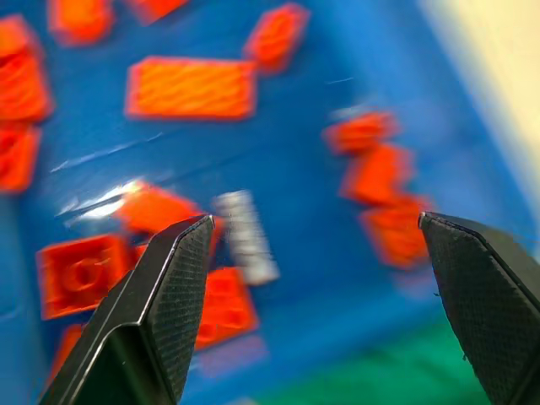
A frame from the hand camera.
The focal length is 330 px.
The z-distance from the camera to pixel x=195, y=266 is 3.4 in.
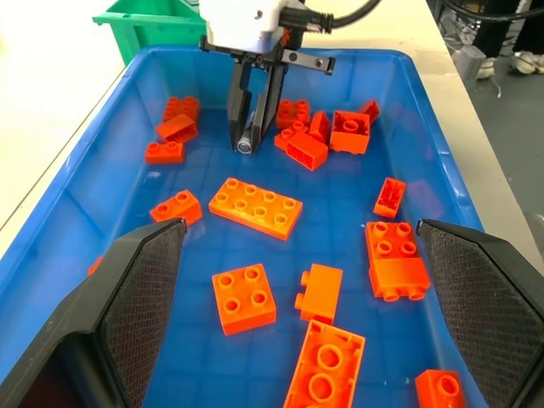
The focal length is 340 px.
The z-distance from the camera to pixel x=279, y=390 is 6.9 in.
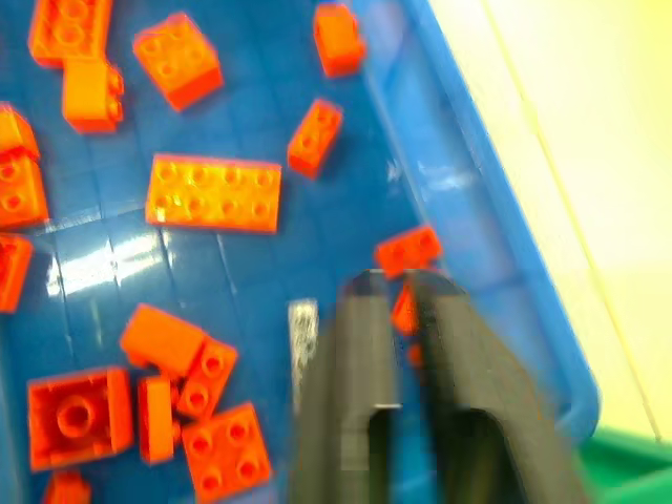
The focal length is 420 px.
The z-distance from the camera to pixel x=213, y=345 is 6.7 in.
